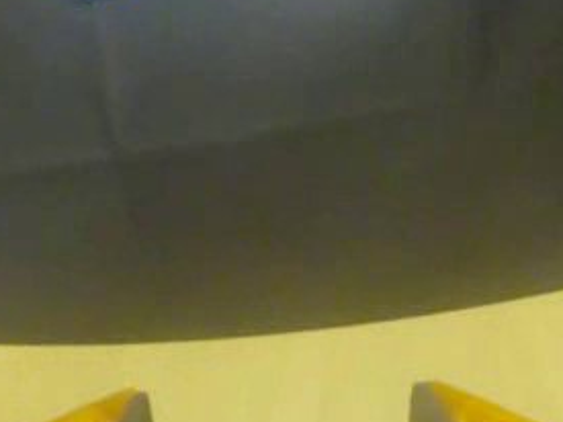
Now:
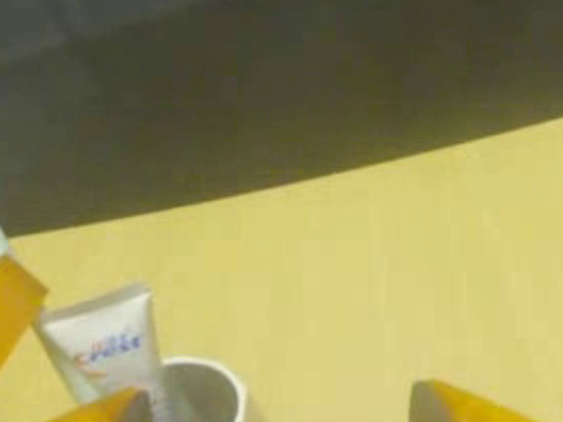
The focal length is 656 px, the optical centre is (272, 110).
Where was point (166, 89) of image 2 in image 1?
[213, 214]
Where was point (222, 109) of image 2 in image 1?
[269, 242]
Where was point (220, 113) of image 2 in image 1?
[267, 246]
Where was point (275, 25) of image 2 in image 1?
[339, 160]
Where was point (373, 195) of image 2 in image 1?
[432, 355]
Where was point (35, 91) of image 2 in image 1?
[70, 198]
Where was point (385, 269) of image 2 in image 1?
out of view
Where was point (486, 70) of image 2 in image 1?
[554, 222]
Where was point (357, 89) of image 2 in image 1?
[417, 233]
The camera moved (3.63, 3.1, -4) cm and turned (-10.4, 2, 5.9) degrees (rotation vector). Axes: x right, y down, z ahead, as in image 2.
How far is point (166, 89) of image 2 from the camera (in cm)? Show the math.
Match in image 1: (213, 214)
Lens distortion: too large to triangulate
Estimated depth ≈ 66.3 cm
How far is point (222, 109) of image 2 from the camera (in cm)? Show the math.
Match in image 1: (269, 242)
Lens distortion: too large to triangulate
Estimated depth ≈ 66.4 cm
